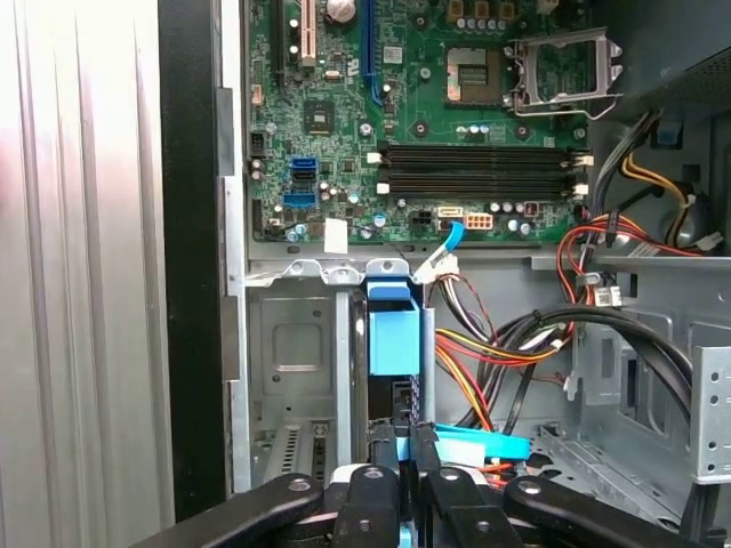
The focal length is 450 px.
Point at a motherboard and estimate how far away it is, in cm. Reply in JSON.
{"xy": [390, 131], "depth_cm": 32.4}
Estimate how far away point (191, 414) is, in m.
0.166
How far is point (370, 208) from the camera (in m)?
0.327
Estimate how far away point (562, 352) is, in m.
0.359
